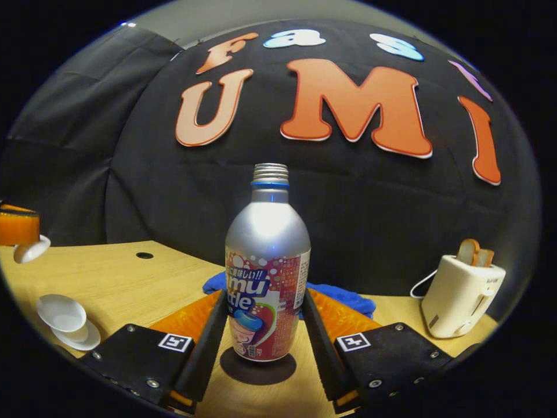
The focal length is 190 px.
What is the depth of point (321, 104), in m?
0.320
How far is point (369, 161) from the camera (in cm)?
30.1
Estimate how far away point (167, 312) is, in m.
0.230
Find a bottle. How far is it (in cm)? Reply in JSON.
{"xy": [268, 241], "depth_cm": 10.3}
